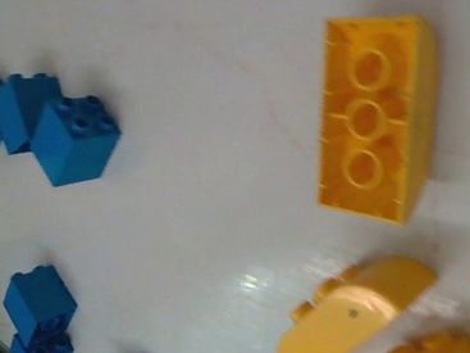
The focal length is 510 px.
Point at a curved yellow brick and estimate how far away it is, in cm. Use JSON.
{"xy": [354, 306], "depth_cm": 16.4}
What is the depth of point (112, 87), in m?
0.284
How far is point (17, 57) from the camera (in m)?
0.353
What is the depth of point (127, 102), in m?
0.277
